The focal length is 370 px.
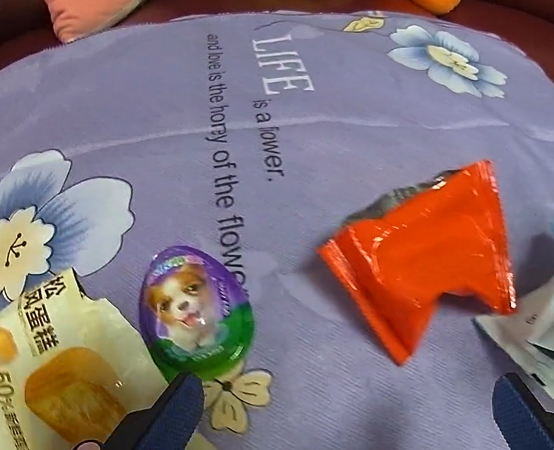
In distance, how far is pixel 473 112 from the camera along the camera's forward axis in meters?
0.272

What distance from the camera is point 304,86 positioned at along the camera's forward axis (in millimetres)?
279

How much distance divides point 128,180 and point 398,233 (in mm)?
164

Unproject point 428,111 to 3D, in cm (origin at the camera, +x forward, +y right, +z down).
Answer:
(26.7, 11.6, -9.4)

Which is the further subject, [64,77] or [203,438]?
[64,77]

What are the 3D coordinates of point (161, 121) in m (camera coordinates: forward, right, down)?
(0.253, -0.086, -0.077)

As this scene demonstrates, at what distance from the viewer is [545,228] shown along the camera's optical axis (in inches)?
7.85

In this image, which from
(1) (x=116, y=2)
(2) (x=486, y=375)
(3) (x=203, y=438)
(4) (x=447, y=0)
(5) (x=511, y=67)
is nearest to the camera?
(3) (x=203, y=438)

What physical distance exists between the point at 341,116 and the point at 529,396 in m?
0.223

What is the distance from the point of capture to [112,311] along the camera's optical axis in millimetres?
142

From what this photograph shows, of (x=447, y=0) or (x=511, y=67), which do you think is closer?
(x=511, y=67)

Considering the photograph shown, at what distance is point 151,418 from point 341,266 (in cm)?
10.2

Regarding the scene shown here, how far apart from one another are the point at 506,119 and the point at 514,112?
0.080 ft

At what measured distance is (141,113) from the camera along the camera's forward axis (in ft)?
0.852

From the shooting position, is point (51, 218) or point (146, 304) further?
point (51, 218)

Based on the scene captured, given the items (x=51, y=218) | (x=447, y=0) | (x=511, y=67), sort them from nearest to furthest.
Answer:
(x=51, y=218) < (x=511, y=67) < (x=447, y=0)

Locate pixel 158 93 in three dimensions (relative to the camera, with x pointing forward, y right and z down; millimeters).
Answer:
(274, -98, -107)

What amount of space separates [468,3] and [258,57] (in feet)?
2.401

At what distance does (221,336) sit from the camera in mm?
147

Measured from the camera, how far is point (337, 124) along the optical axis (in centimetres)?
25.1

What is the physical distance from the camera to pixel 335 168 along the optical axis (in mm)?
225

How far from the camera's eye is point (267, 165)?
0.736 feet

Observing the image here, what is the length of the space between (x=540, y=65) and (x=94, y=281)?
0.769 m
